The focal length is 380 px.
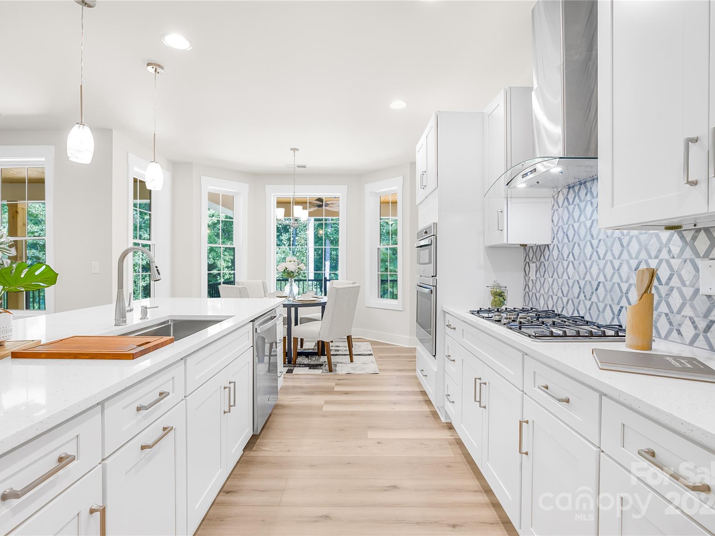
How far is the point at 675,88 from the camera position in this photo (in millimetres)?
1057

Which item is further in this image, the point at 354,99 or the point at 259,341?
the point at 354,99

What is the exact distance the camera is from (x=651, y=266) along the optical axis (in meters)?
1.58

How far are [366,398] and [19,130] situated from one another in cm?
472

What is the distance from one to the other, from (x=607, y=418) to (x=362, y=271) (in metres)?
5.24

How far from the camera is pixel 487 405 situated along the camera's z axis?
6.24 ft

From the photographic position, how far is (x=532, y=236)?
245 centimetres

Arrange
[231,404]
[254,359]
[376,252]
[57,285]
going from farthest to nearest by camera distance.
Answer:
[376,252], [57,285], [254,359], [231,404]

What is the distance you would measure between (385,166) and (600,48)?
4.42m

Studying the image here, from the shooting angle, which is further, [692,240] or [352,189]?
[352,189]

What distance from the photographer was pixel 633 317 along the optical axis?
4.45 feet

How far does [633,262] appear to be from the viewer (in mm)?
1697

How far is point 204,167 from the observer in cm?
571

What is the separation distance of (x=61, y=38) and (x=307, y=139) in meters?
2.42

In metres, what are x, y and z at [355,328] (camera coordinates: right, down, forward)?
(-0.03, 1.00, 6.20)

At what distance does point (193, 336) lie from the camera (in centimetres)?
165

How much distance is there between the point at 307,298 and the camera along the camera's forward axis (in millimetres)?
4822

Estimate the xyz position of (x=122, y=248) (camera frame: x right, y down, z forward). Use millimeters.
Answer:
(-2746, -224, 4408)

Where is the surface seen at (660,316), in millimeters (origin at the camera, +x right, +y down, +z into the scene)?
(1242, 200, 1541)

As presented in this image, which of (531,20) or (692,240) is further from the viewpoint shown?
(531,20)

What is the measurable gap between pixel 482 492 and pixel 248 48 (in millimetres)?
3092

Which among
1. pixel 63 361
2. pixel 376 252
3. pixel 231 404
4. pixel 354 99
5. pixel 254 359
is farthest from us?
pixel 376 252

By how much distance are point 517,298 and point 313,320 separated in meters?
3.22
